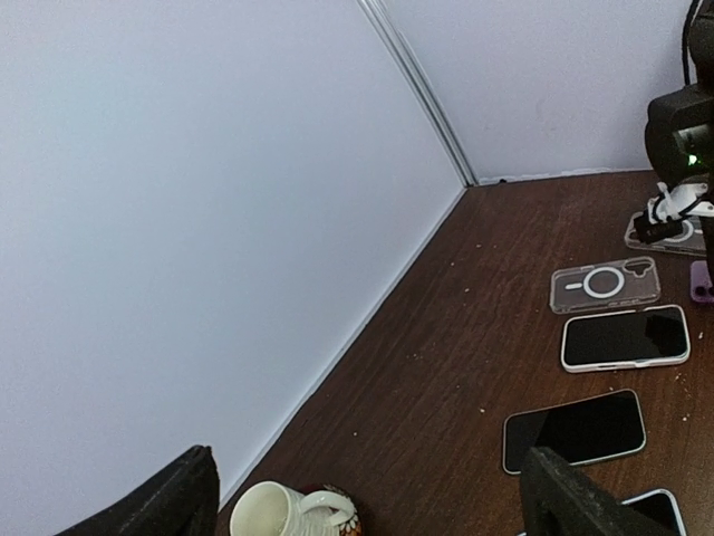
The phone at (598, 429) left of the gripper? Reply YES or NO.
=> NO
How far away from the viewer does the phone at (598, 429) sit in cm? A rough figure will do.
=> approximately 30 cm
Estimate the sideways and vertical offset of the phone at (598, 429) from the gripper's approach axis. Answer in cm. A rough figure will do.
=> right by 22 cm; down by 17 cm
